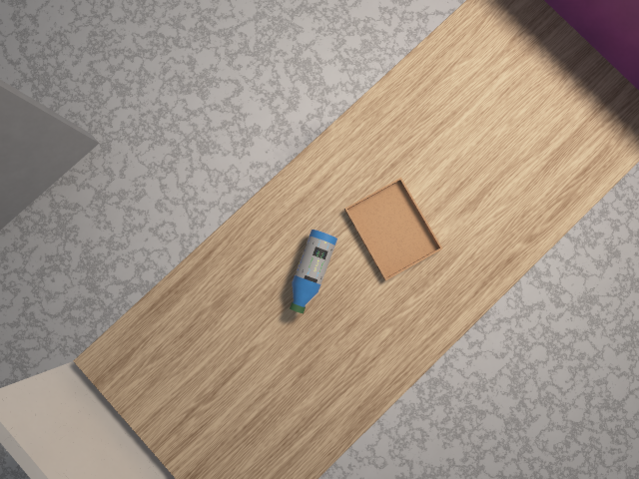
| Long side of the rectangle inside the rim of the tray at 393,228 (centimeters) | 16.6 |
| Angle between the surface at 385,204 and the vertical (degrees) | 90 |
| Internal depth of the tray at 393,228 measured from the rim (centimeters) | 1.3 |
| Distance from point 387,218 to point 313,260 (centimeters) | 19.1 |
